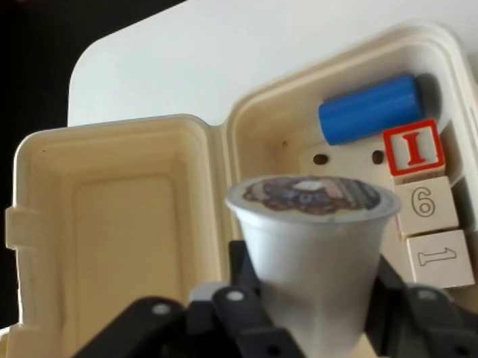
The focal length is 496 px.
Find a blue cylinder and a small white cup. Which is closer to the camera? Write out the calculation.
Blue cylinder: pixel (371, 110), depth ~ 31.3 cm
Small white cup: pixel (324, 269), depth ~ 13.2 cm
Depths: 13.2 < 31.3
Closer: small white cup
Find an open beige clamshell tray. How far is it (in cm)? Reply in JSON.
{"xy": [125, 226], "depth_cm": 37.2}
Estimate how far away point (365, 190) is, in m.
0.152
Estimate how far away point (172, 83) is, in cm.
45.4
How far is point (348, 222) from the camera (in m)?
0.127
